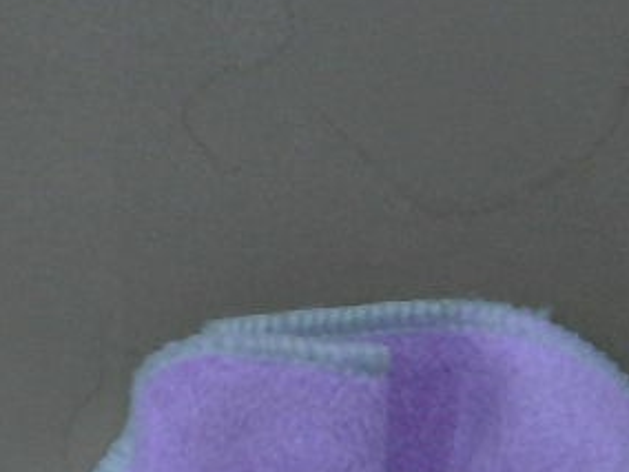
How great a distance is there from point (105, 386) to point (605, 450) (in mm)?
90

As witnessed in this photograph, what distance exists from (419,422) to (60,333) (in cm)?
6.9

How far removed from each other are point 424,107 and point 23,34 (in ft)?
0.243

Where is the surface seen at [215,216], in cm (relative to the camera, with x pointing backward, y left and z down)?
(-19.0, 1.8, -0.4)

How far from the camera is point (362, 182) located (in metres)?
0.190

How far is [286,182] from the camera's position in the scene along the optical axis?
19.0cm

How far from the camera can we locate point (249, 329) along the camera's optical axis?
190mm

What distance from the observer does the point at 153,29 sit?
0.186 m

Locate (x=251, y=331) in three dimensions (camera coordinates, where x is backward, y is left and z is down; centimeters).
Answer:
(-18.9, 1.2, 1.8)

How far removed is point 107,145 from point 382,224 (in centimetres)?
5.3

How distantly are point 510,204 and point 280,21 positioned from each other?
0.174ft

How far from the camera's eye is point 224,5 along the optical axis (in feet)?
0.610

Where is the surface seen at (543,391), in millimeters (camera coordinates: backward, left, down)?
(-182, -39, 27)

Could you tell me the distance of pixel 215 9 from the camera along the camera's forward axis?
186 mm

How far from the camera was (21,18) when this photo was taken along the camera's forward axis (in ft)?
0.607

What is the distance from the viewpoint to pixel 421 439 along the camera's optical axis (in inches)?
7.28

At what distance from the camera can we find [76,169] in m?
0.189

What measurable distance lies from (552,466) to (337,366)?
39 millimetres
